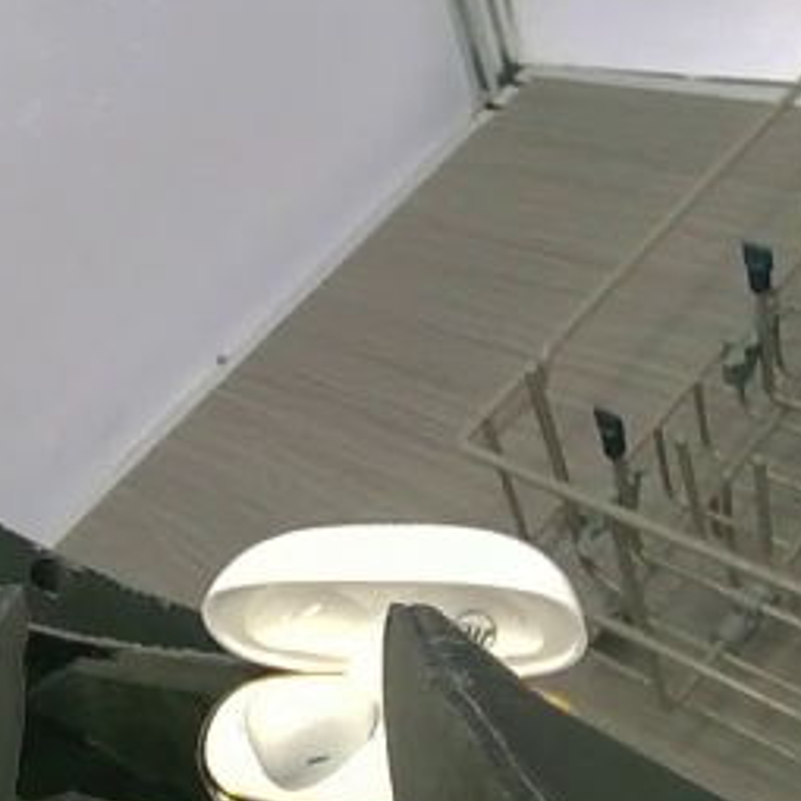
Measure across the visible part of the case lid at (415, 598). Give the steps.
True size ≈ 5.1 cm
Edges: (205, 596), (579, 601)
Size in the image = √((579 − 205)² + (601 − 596)²) = 374 px
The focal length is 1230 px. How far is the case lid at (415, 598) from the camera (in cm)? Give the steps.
Depth = focal length × true size / size in the image = 1230 × 5.1 / 374 = 16.8 cm
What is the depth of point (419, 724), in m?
0.122
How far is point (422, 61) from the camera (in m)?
0.889
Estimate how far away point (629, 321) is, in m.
0.660
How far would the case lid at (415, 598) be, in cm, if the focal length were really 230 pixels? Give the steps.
Depth = focal length × true size / size in the image = 230 × 5.1 / 374 = 3.1 cm
